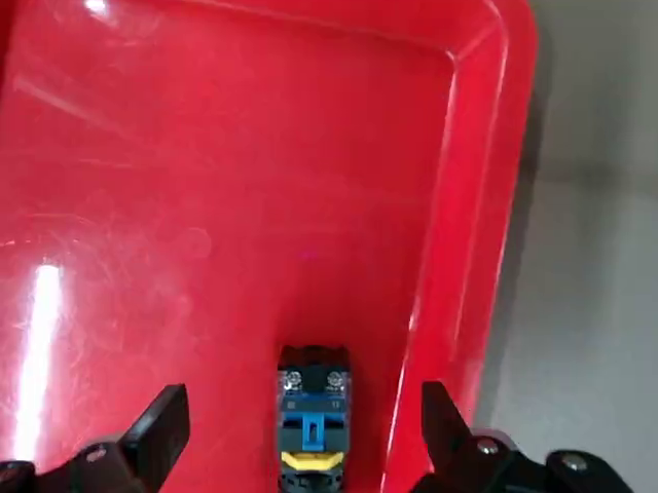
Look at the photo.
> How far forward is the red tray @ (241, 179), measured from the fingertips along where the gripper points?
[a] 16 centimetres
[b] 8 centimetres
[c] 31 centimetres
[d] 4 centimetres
d
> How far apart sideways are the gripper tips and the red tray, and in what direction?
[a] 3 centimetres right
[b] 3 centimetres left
b
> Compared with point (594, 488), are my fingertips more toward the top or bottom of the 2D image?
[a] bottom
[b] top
b
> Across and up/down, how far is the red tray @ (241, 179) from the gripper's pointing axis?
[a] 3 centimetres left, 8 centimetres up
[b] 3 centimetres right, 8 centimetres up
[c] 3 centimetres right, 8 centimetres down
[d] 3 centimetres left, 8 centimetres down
a
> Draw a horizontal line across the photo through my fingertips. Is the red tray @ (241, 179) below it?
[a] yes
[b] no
b
